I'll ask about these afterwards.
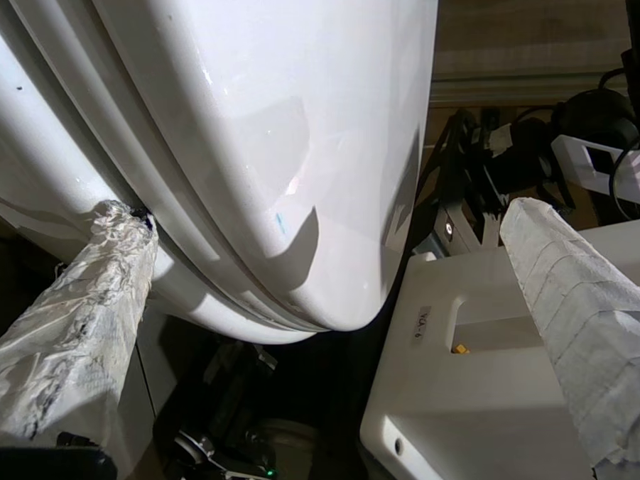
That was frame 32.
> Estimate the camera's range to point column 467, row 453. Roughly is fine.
The camera is separated from point column 467, row 453 by 0.34 m.
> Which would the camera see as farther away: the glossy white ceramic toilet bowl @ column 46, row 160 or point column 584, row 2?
Comparing how far the glossy white ceramic toilet bowl @ column 46, row 160 and point column 584, row 2 are from the camera, the farther is point column 584, row 2.
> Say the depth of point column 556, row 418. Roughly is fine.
The distance from the camera to point column 556, row 418 is 0.28 m.
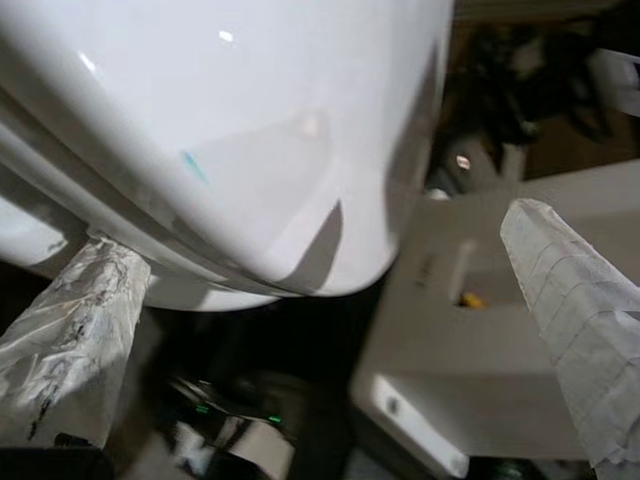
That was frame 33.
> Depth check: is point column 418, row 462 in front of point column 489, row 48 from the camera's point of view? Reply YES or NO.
YES
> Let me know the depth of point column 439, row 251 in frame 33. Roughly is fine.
The camera sees point column 439, row 251 in frame 33 at a depth of 0.33 m.
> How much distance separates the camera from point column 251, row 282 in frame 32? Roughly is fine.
From where the picture was taken, point column 251, row 282 in frame 32 is about 0.15 m away.
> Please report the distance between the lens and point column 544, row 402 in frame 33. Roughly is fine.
In camera coordinates, point column 544, row 402 in frame 33 has a depth of 0.26 m.
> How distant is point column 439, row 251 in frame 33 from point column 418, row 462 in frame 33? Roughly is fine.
As the crow flies, point column 418, row 462 in frame 33 to point column 439, row 251 in frame 33 is 0.15 m.
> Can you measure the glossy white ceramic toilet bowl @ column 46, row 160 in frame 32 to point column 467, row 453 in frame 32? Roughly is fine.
The vector from the glossy white ceramic toilet bowl @ column 46, row 160 in frame 32 to point column 467, row 453 in frame 32 has a length of 0.34 m.
